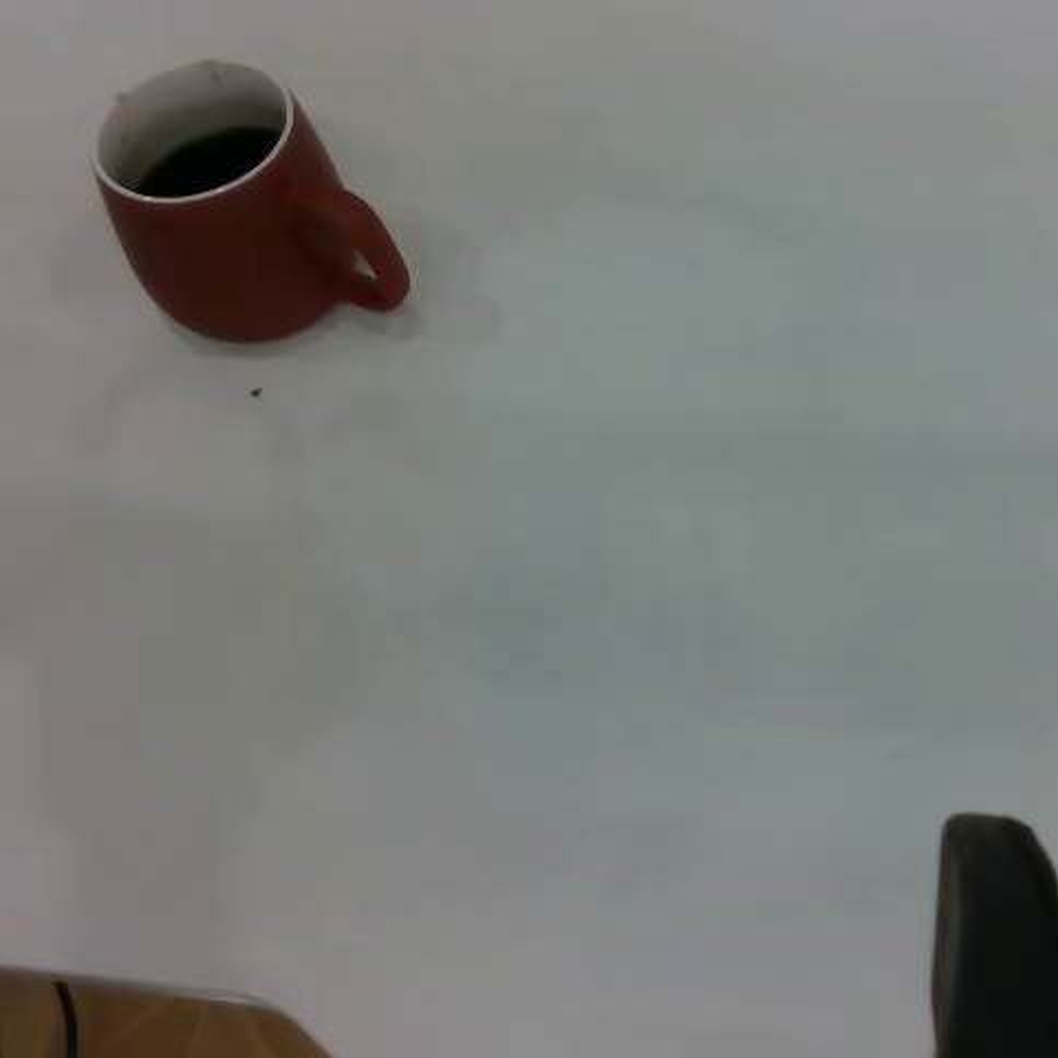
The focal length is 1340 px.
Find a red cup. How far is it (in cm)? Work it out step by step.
Location: (245, 258)
Opposite edges: (136, 269), (329, 159)
Span in pixels = sqrt((329 - 136)^2 + (269 - 159)^2) = 222 px
Real span ≈ 7.9 cm
Depth = focal length * real span / span in pixels = 1340 * 7.9 / 222 = 47.7 cm
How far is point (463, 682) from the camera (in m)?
0.454
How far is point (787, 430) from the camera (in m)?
0.504
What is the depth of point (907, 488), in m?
0.491
